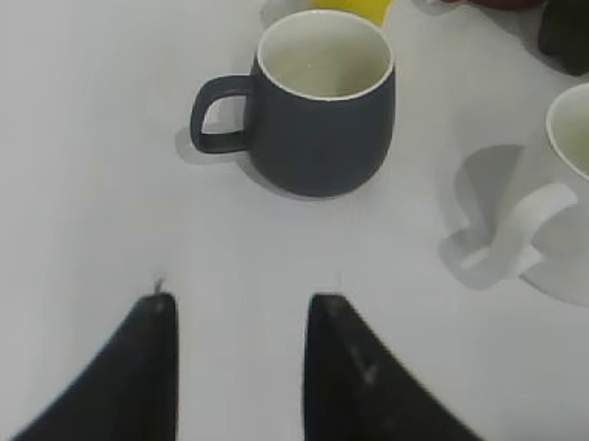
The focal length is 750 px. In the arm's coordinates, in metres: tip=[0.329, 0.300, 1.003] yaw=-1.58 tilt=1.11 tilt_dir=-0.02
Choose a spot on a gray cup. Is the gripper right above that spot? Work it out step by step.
Gray cup: pixel (322, 105)
Spot straight below the gripper: below the image
Offset right in the image ≈ 0.050 m
Offset up in the image ≈ 0.223 m
Image right, in the arm's axes = (cos(yaw), sin(yaw)) = (cos(-1.58), sin(-1.58)) = (-0.009, -1.000)
Image up, in the arm's axes = (-sin(yaw), cos(yaw)) = (1.000, -0.009)
Move = offset right * image right + offset up * image up = 0.050 * (-0.009, -1.000) + 0.223 * (1.000, -0.009) = (0.223, -0.052) m
New position = tip + move = (0.329, 0.300) + (0.223, -0.052) = (0.552, 0.248) m
Length of the move = sqrt(0.223^2 + (-0.052)^2) = 0.229 m
Lined up (within 0.02 m)? 0.229 >= 0.02, so no
